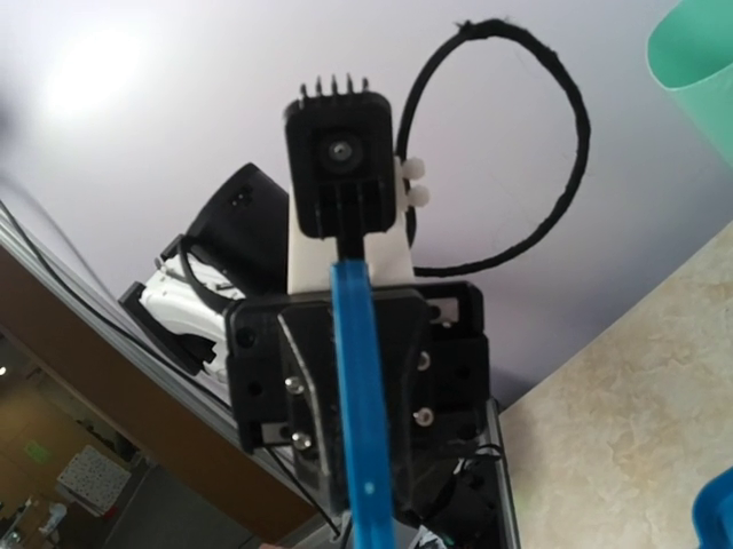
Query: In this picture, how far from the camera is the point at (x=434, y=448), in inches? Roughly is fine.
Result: Roughly 8 inches.
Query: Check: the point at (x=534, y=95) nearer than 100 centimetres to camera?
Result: yes
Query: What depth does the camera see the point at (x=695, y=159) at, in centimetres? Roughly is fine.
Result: The depth is 62 centimetres.
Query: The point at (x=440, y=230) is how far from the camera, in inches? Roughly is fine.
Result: I'd estimate 27 inches.
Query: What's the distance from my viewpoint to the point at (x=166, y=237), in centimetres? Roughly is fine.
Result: It's 72 centimetres away.
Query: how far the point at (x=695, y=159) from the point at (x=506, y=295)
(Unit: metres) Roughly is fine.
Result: approx 0.28 metres
